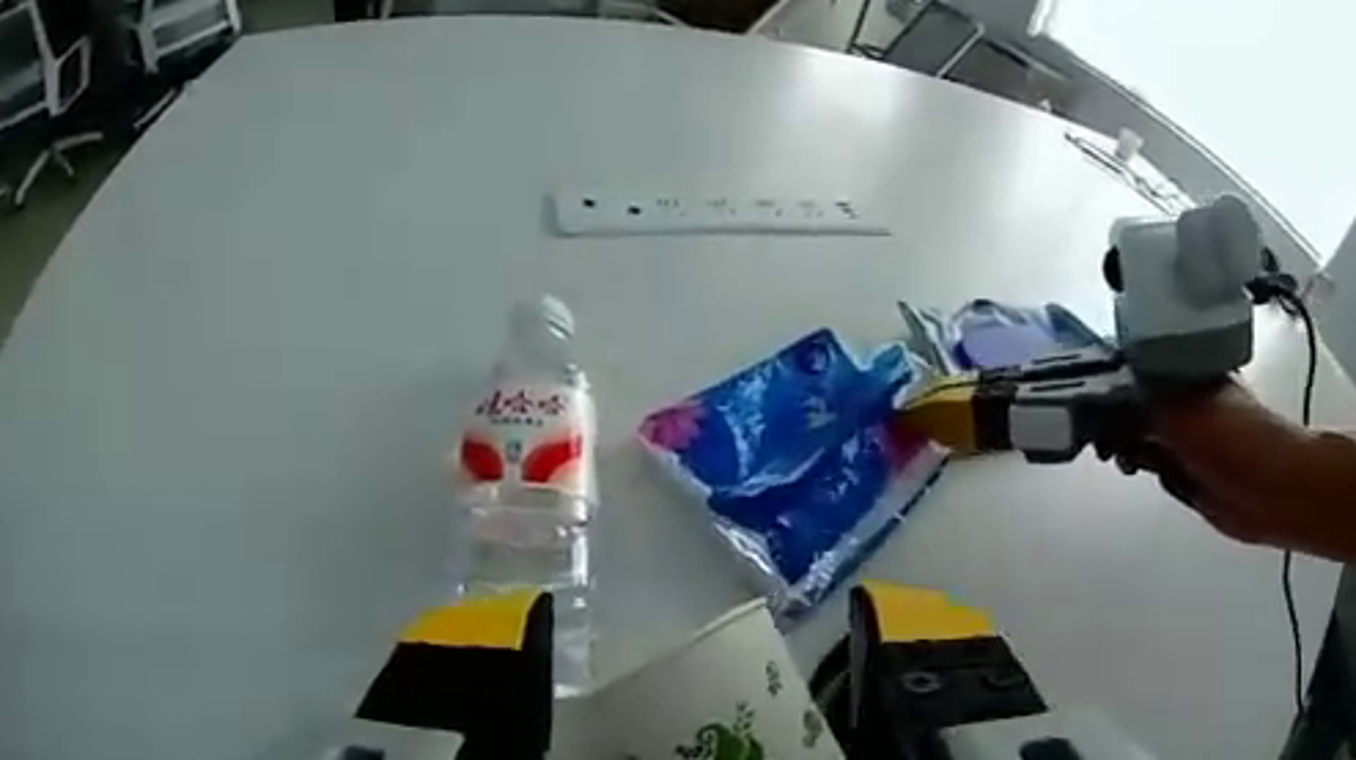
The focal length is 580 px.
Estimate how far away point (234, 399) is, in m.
0.227
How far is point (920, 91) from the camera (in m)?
0.979
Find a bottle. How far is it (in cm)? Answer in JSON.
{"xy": [531, 432], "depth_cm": 20.3}
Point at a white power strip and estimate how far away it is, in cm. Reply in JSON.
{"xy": [580, 212], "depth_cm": 40.8}
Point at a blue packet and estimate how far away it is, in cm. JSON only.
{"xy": [800, 467], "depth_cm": 25.4}
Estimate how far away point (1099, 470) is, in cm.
33.7
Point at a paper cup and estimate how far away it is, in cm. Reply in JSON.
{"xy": [720, 733], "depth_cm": 13.7}
